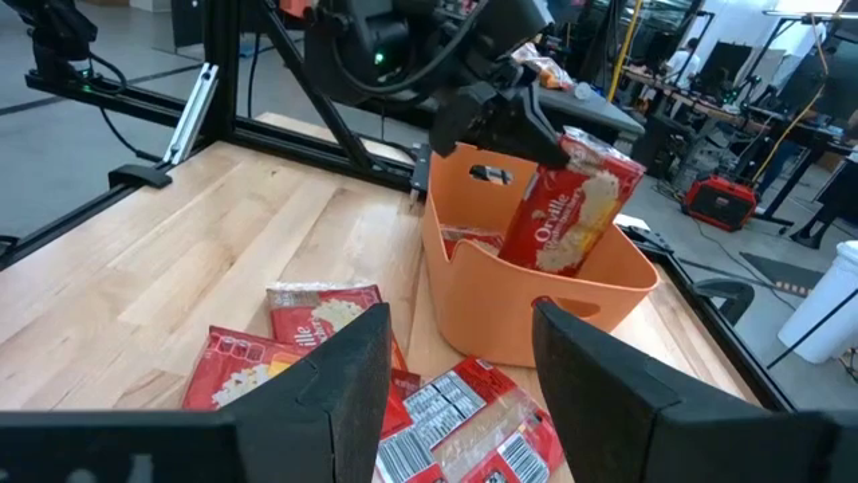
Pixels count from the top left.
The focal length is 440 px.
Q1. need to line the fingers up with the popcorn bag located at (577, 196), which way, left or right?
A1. right

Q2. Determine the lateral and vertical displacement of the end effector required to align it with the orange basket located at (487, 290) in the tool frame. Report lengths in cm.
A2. right 3.8; down 10.2

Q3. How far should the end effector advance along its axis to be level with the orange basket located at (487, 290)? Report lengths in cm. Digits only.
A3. 21.9

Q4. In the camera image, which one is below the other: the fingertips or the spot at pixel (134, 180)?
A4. the fingertips

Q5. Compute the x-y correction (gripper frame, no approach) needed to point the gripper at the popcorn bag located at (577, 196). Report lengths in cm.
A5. right 11.9; down 3.8

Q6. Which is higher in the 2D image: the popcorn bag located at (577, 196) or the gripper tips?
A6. the popcorn bag located at (577, 196)

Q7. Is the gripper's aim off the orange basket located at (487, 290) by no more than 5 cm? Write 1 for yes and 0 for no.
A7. 0

